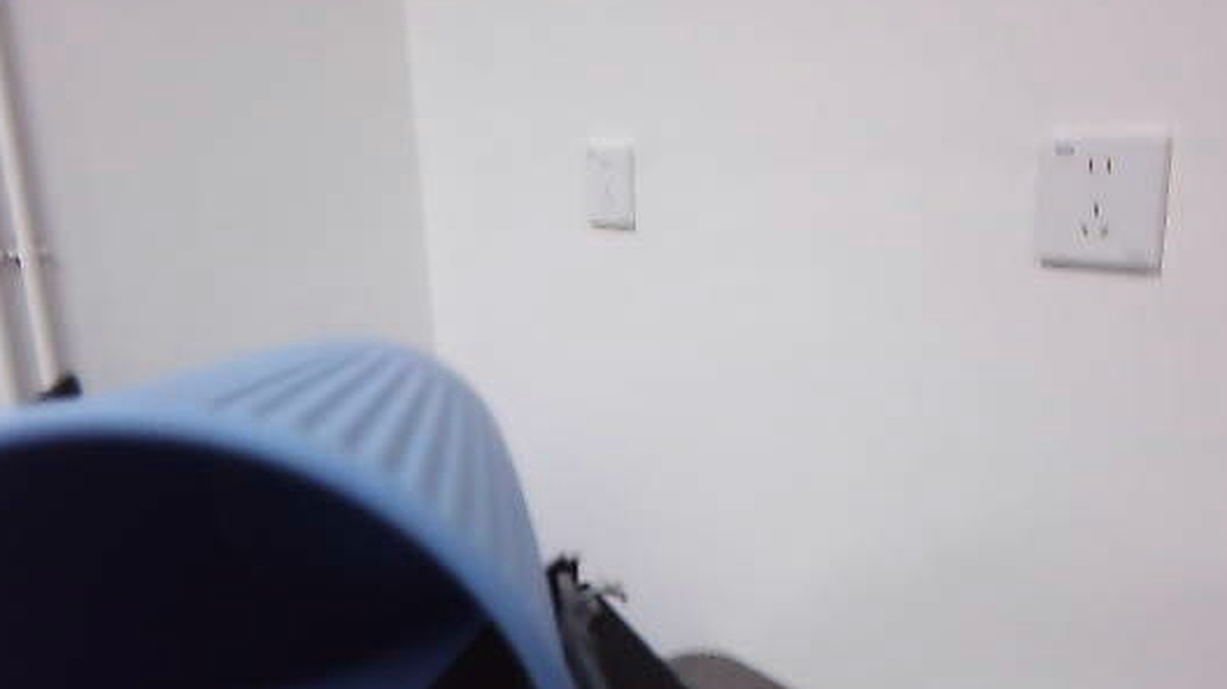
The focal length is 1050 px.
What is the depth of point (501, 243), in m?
1.209
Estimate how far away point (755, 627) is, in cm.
105.9
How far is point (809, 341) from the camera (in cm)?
91.0
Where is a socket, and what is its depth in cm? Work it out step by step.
Position in the image: (1102, 201)
Edges: (1098, 271), (1106, 134)
Size in pixels = √((1106 − 1098)² + (271 − 134)²) = 137 px
Physical size ≈ 8.7 cm
Depth = focal length × physical size / size in pixels = 1050 × 8.7 / 137 = 66.7 cm
